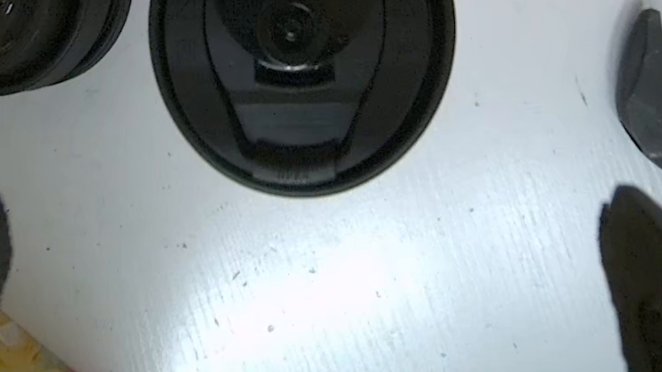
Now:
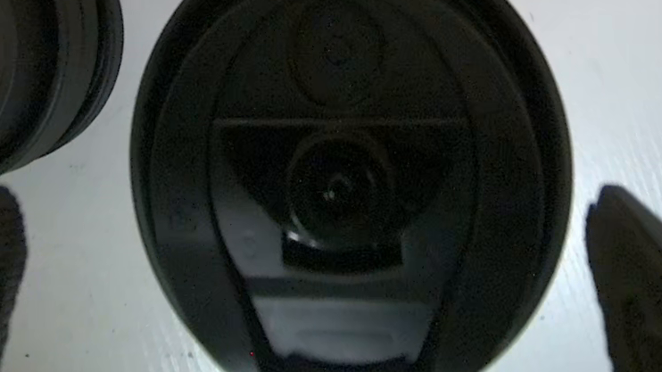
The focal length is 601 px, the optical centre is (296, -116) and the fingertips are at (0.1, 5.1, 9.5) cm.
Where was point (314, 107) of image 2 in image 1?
out of view
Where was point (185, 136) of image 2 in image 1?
out of view
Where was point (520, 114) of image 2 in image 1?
out of view
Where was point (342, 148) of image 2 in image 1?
[295, 3]
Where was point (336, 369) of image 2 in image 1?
[289, 148]
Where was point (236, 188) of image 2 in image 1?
[223, 32]
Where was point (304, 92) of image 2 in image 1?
out of view
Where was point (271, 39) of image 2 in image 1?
out of view
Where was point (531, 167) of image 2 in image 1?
[422, 14]
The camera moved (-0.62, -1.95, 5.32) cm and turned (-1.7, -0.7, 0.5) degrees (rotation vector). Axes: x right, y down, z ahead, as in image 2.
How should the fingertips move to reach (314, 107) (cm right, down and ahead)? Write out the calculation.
Same point in image 1: out of view, so can't triangulate
Depth by eye ≈ 11.0 cm
Right of the camera ≈ 0.3 cm
Down from the camera ≈ 3.8 cm
From the fingertips = (right, down, depth) − fingertips = (0.3, 3.8, 11.0) − (0.1, 5.1, 9.5) = (0.2, -1.3, 1.5) cm
If I closed now, would that point be between the fingertips? no
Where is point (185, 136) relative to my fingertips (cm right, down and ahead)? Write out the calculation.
Same point in image 1: out of view, so can't triangulate
Depth by eye ≈ 11.1 cm
Right of the camera ≈ -2.1 cm
Down from the camera ≈ 4.4 cm
From the fingertips = (right, down, depth) − fingertips = (-2.1, 4.4, 11.1) − (0.1, 5.1, 9.5) = (-2.2, -0.7, 1.6) cm
If I closed now, would that point be between the fingertips? no
